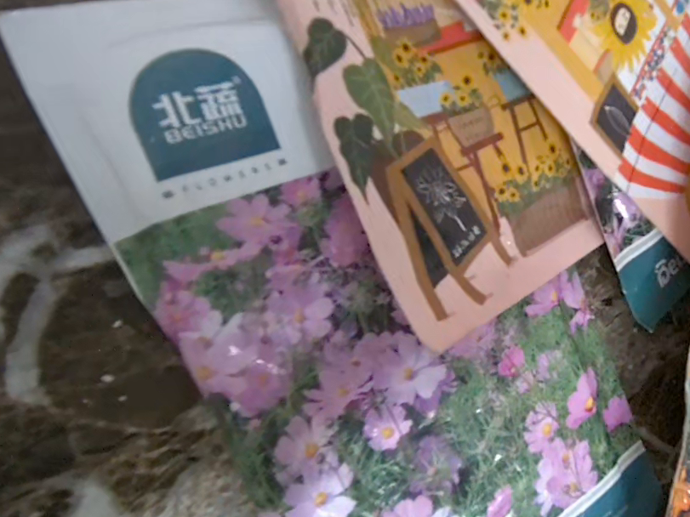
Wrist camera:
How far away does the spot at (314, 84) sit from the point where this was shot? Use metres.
0.132 m
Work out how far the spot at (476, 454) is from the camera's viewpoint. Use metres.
0.144 m
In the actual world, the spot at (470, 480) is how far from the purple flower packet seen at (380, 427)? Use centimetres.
2.8 cm
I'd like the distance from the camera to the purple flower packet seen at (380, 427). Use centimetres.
13.9 cm
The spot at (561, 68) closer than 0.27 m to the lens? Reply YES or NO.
YES
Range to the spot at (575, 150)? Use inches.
6.0 in
